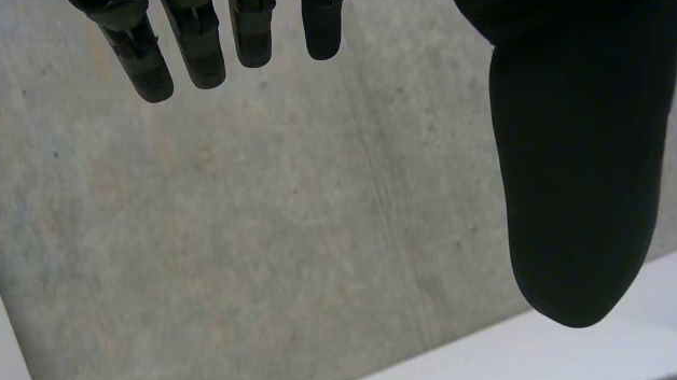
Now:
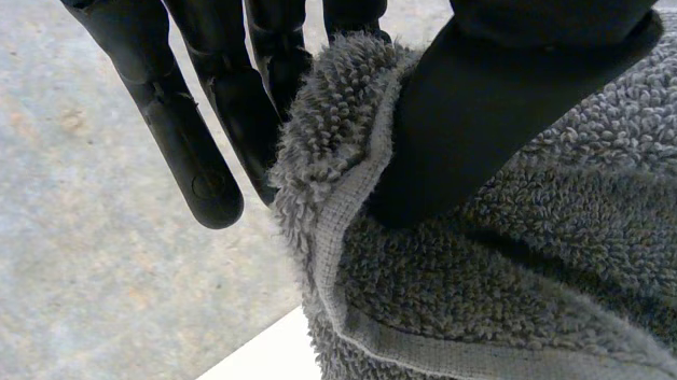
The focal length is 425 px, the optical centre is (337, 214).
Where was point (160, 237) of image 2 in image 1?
[252, 279]
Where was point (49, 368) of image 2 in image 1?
[125, 376]
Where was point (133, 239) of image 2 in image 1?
[228, 275]
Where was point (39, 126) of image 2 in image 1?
[175, 154]
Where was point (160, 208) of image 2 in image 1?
[258, 251]
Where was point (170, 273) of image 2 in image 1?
[253, 316]
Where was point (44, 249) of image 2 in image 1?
[150, 266]
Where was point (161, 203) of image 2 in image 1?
[260, 247]
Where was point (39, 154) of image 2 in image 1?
[169, 179]
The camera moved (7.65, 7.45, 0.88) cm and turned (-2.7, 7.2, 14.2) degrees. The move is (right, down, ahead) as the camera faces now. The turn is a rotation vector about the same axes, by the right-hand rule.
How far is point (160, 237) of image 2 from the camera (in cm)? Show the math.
Same point in image 1: (252, 279)
Lens distortion: small
Corrected for the turn = (252, 279) rotated by (2.7, -7.2, -14.2) degrees = (213, 286)
Parallax in x = 213 − 160 = 53 px
Pixels from centre = 213 − 337 = -124 px
Depth = (focal length × move right − pixels from centre × move ahead) / parallax = (425 × 7.65 − (-124) × 0.88) / 53 = (3251.25 − (-109.12)) / 53 = 3360.37 / 53 = 63.4 cm
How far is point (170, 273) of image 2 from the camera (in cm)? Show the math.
Same point in image 1: (253, 316)
Lens distortion: small
Corrected for the turn = (253, 316) rotated by (2.7, -7.2, -14.2) degrees = (224, 322)
Parallax in x = 224 − 170 = 54 px
Pixels from centre = 224 − 337 = -113 px
Depth = (focal length × move right − pixels from centre × move ahead) / parallax = (425 × 7.65 − (-113) × 0.88) / 54 = (3251.25 − (-99.44)) / 54 = 3350.69 / 54 = 62.0 cm
